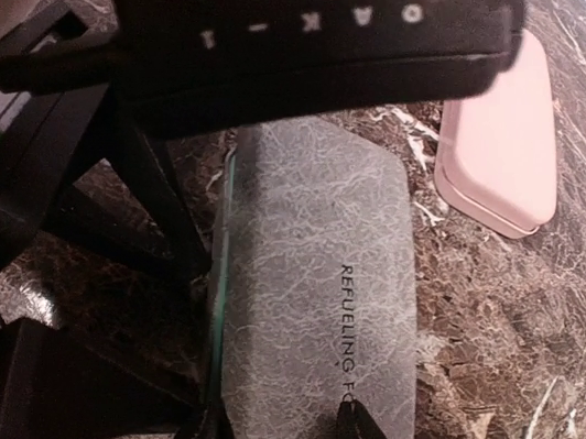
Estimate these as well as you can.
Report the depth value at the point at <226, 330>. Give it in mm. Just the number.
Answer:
94
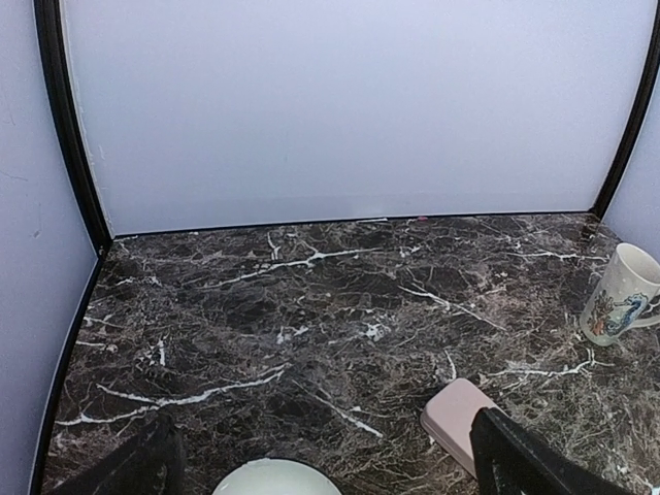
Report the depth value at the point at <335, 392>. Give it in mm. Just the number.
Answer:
369
